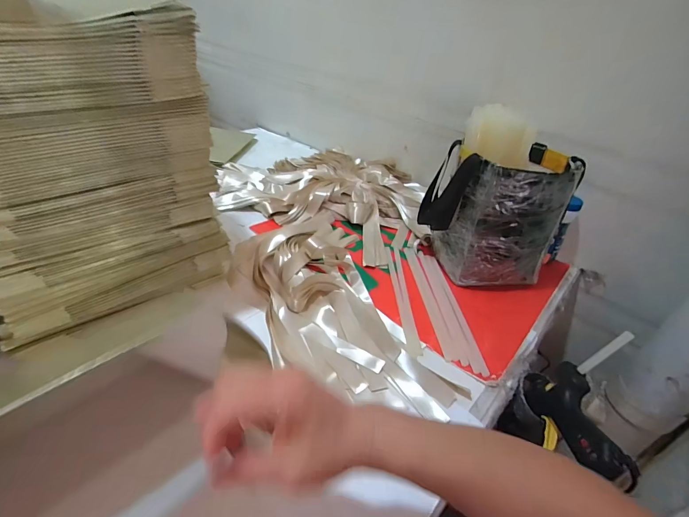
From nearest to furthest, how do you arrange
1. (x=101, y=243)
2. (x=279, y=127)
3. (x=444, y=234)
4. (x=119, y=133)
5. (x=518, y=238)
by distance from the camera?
1. (x=119, y=133)
2. (x=101, y=243)
3. (x=518, y=238)
4. (x=444, y=234)
5. (x=279, y=127)

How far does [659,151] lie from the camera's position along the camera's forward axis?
643 mm

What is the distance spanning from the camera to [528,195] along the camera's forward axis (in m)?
0.565

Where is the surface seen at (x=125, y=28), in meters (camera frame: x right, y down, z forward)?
(-0.222, -0.233, 0.352)

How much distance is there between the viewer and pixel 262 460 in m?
0.216

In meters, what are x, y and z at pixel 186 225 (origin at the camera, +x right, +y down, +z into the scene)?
(-0.244, -0.052, 0.538)

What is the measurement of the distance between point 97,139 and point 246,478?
0.409 metres

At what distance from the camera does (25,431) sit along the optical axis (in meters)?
0.347

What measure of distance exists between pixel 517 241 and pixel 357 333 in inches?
12.91

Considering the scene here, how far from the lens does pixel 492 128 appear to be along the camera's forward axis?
589 millimetres

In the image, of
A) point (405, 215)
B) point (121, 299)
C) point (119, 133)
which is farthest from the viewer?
point (405, 215)

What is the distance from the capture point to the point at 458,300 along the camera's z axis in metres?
0.654

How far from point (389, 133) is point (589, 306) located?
68.8cm

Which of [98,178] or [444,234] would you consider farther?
[444,234]

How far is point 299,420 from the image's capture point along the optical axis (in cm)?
20.7

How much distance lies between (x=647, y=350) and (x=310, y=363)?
58.4 centimetres

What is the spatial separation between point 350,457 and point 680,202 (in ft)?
2.349

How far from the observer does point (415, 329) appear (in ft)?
1.892

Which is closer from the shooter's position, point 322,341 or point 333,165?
point 322,341

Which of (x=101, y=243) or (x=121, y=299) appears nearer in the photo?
(x=101, y=243)

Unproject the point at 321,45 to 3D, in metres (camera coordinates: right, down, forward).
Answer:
(-0.075, -0.698, 1.140)

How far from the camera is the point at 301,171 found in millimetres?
929

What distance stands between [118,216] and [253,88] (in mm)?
1124
